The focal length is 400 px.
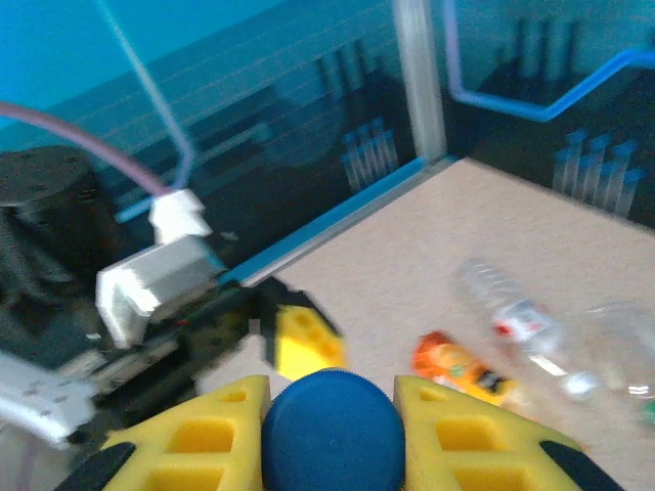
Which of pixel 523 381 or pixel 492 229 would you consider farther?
pixel 492 229

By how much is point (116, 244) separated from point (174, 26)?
50.6cm

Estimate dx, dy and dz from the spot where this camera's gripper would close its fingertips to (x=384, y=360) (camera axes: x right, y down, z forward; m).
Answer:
(0.078, 0.125, 0.485)

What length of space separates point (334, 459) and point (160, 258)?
5.06 inches

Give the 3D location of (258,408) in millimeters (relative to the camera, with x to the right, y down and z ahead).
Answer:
(-13, 30, 75)

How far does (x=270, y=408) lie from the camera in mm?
73

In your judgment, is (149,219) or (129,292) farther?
(149,219)

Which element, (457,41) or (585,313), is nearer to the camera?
(585,313)

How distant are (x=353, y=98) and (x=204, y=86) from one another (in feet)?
0.980

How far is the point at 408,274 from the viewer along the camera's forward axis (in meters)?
0.686

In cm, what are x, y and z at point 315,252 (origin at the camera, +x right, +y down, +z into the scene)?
(-2.6, 0.5, 80.2)

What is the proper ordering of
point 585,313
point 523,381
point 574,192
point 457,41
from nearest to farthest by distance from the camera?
1. point 523,381
2. point 585,313
3. point 574,192
4. point 457,41

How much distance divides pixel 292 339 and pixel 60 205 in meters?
0.146

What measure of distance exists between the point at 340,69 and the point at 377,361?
0.546 meters

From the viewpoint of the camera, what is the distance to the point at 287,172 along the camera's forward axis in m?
0.813

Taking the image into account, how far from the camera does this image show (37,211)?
0.202 metres

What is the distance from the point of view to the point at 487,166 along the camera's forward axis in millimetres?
846

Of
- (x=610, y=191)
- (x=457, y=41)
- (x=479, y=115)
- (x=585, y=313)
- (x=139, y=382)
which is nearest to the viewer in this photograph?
(x=139, y=382)

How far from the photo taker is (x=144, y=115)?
64.0 centimetres

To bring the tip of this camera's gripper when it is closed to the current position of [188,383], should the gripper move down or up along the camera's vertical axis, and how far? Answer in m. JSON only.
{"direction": "down", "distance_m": 0.044}

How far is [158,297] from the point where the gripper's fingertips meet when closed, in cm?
10.0

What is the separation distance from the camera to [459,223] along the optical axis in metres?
0.747

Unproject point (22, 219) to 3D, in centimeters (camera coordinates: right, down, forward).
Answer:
(-15.9, -1.6, 20.5)

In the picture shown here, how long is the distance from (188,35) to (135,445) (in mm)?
691

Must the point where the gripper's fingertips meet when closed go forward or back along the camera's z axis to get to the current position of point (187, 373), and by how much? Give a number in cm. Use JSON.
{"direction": "forward", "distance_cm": 13.8}

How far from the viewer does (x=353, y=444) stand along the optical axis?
68 mm

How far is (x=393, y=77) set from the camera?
2.730 ft
